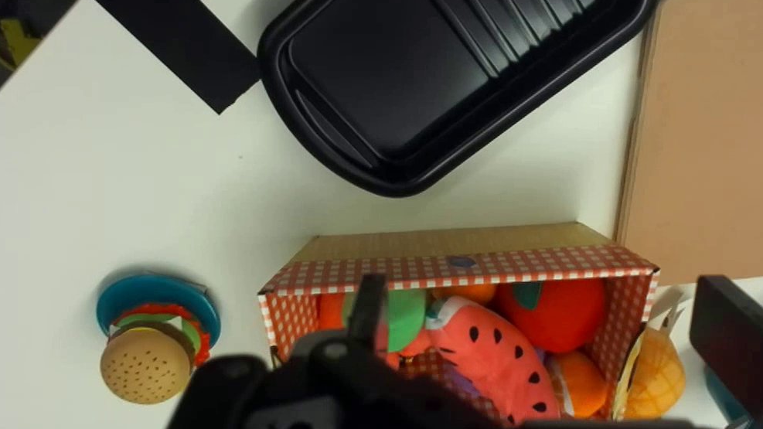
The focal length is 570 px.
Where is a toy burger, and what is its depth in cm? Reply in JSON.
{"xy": [146, 365], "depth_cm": 43.8}
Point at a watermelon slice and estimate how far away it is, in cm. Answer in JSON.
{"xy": [499, 359], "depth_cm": 40.2}
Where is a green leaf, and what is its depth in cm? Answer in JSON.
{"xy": [527, 296], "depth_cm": 41.6}
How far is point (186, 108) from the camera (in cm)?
40.0
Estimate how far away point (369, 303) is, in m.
0.137
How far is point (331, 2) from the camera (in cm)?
37.0
